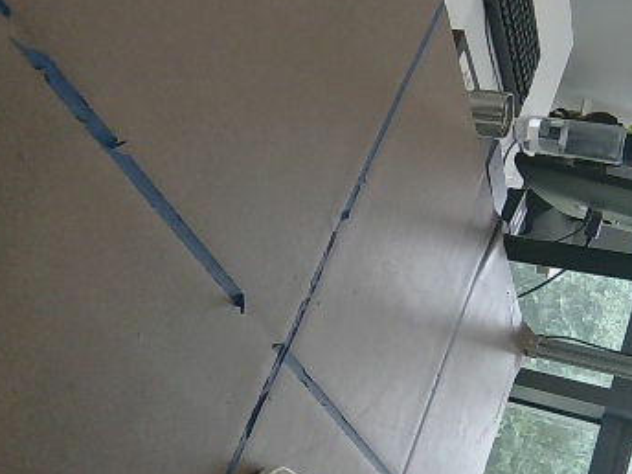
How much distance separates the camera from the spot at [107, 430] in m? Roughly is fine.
0.52 meters

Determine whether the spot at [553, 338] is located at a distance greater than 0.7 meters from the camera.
yes

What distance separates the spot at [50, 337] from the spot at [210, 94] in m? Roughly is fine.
0.18 meters

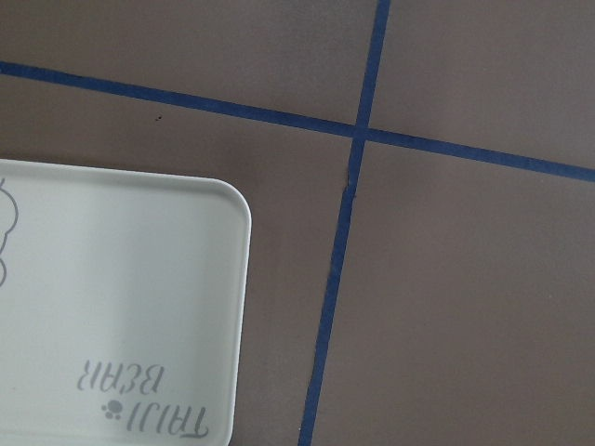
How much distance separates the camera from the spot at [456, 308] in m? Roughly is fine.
0.35 meters

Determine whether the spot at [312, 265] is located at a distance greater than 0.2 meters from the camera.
yes

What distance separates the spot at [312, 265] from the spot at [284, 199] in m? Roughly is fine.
0.06 meters

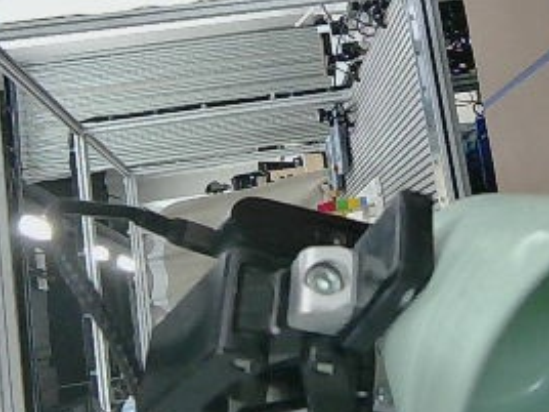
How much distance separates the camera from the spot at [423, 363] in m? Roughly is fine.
0.23 meters

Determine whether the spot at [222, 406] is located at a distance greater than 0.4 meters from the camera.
no

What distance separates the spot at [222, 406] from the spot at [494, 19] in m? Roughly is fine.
1.05 meters

